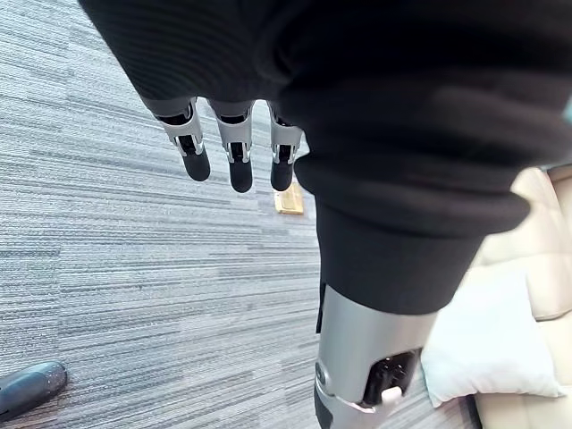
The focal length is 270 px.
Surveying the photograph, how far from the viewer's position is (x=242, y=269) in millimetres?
705

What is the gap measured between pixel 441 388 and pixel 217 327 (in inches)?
36.26

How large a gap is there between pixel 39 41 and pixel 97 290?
0.56 m

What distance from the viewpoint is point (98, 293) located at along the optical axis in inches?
21.00

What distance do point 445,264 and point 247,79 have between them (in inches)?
2.55

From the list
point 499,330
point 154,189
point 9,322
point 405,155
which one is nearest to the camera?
point 405,155

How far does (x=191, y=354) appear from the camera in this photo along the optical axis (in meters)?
0.59

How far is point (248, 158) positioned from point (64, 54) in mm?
725

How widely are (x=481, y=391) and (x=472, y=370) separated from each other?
103 millimetres

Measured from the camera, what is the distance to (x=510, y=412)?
1.09m

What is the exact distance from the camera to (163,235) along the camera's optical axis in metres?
0.62

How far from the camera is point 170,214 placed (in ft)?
2.10

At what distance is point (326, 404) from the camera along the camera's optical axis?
76 millimetres

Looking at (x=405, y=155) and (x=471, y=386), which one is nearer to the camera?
(x=405, y=155)

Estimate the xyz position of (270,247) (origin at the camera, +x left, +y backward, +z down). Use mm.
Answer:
(65, -768, 70)

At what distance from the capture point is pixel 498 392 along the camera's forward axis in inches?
40.62

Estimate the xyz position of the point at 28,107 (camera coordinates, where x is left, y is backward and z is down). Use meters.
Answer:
(0.538, -0.545, -0.233)

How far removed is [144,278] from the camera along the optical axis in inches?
22.80

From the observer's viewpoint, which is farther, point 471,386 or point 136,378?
point 471,386

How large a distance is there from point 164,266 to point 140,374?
0.21 metres

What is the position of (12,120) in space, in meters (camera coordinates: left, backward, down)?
(0.554, -0.526, -0.201)

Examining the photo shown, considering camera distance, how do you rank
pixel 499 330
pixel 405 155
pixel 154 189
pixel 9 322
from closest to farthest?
1. pixel 405 155
2. pixel 9 322
3. pixel 154 189
4. pixel 499 330
